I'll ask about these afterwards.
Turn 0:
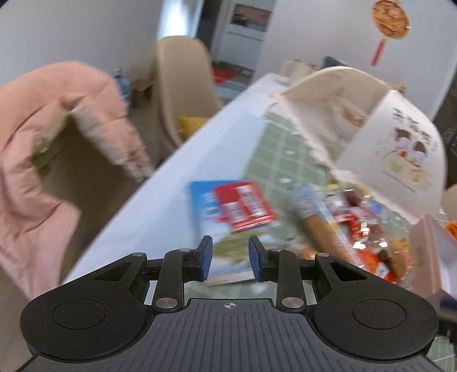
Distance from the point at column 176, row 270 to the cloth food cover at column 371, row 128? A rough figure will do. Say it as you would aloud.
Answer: four hundred eighty-three millimetres
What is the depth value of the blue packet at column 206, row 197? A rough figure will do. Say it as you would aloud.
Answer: two hundred seventy-five millimetres
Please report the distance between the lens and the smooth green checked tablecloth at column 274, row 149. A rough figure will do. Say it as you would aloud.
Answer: four hundred seventeen millimetres
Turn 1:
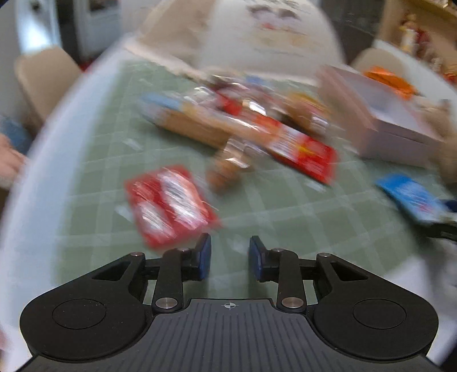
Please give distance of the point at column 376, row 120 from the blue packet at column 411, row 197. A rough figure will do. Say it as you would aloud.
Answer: one hundred seventeen millimetres
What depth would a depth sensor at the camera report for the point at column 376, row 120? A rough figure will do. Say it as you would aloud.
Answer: two hundred fourteen millimetres
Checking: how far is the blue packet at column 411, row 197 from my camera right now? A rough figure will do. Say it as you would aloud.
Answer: two hundred twelve millimetres
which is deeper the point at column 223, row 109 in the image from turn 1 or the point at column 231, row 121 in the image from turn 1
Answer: the point at column 223, row 109 in the image from turn 1
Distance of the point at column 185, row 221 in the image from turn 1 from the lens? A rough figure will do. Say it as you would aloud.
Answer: one hundred seventy-five millimetres
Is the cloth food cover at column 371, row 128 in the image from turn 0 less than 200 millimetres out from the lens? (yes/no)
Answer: no
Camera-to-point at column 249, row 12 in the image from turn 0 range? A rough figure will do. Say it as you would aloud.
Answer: two thousand eight hundred twenty-three millimetres
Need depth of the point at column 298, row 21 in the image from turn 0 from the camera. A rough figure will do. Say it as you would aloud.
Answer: one thousand three hundred seven millimetres
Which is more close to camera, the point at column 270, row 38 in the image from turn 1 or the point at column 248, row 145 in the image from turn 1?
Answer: the point at column 248, row 145 in the image from turn 1
